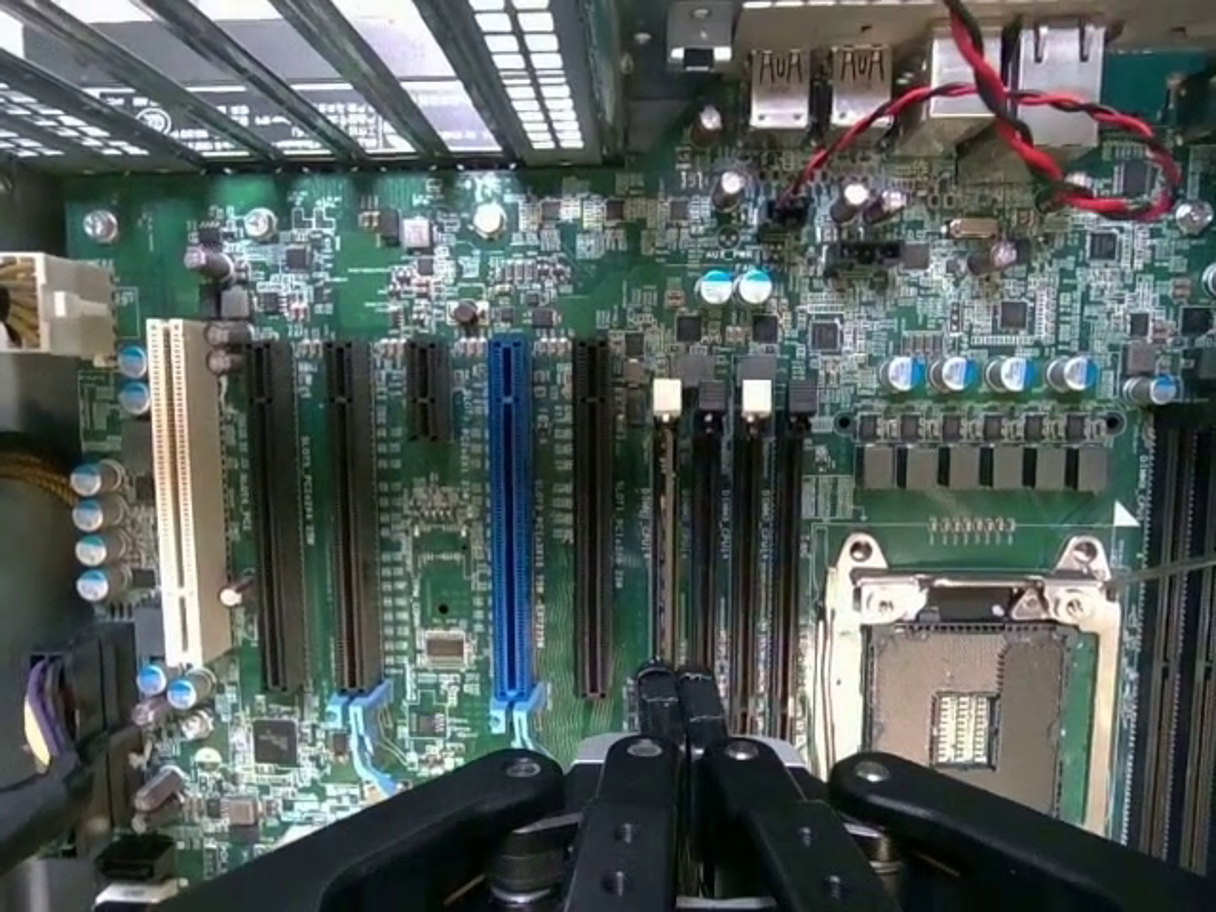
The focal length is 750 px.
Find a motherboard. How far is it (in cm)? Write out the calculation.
Position in the image: (470, 445)
Edge pixels: (91, 504), (1152, 456)
Span in the image = sqrt((1152 - 91)**2 + (504 - 456)**2) = 1062 px
Real span ~ 26.9 cm
Distance = focal length * real span / span in the image = 750 * 26.9 / 1062 = 19.0 cm
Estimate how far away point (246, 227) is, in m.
0.19
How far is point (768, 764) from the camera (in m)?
0.10
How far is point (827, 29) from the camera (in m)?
0.15
